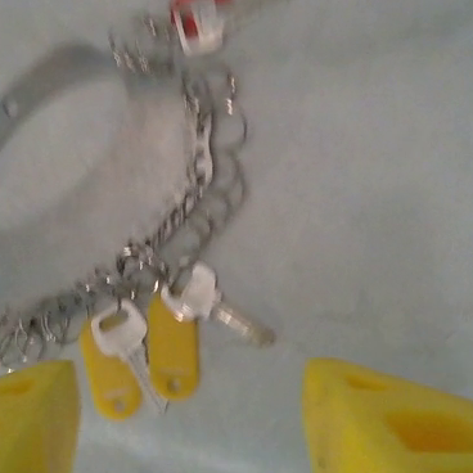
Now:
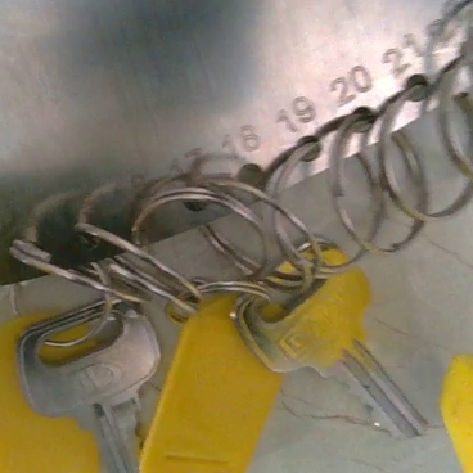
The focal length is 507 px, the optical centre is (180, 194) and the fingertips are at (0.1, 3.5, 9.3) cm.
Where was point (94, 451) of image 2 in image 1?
[132, 374]
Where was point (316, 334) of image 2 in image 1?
[198, 299]
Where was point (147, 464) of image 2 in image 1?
[153, 377]
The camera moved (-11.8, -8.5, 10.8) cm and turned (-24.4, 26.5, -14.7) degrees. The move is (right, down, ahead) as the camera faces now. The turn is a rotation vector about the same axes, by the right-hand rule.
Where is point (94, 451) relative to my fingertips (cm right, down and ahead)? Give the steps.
Same point in image 1: (132, 374)
Lens distortion: small
With the camera's turn undone = (132, 374) rotated by (24.4, -26.5, 14.7) degrees = (-150, 107)
Disparity in y = 107 - 451 = -344 px
Pixels from centre = 107 - 194 = -87 px
Depth = (focal length × move down - pixels from centre × move ahead) / disparity = (507 × (-8.5) - (-87) × 10.8) / (-344) = (-4309.5 - (-939.6)) / (-344) = -3369.9 / (-344) = 9.8 cm
Right of the camera = (x - centre x) × depth / focal length = (94 - 180) × 9.8 / 507 = -1.7 cm
Down from the camera = (y - centre y) × depth / focal length = (451 - 194) × 9.8 / 507 = 5.0 cm
Offset = (right, down, depth) - fingertips = (-1.7, 5.0, 9.8) - (0.1, 3.5, 9.3) = (-1.8, 1.5, 0.5) cm
If I closed now, would that point be between the fingertips? maybe
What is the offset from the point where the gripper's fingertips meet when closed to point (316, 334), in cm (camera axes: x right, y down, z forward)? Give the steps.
Same point in image 1: (198, 299)
Lens distortion: small
With the camera's turn undone = (198, 299) rotated by (24.4, -26.5, 14.7) degrees = (-54, 45)
Disparity in x = -54 - 316 = -370 px
Pixels from centre = -54 - 180 = -234 px
Depth = (focal length × move right - pixels from centre × move ahead) / disparity = (507 × (-11.8) - (-234) × 10.8) / (-370) = (-5982.6 - (-2527.2)) / (-370) = -3455.4 / (-370) = 9.3 cm
Right of the camera = (x - centre x) × depth / focal length = (316 - 180) × 9.3 / 507 = 2.5 cm
Down from the camera = (y - centre y) × depth / focal length = (334 - 194) × 9.3 / 507 = 2.6 cm
Offset = (right, down, depth) - fingertips = (2.5, 2.6, 9.3) - (0.1, 3.5, 9.3) = (2.4, -0.9, 0.0) cm
If I closed now, would that point be between the fingertips? maybe
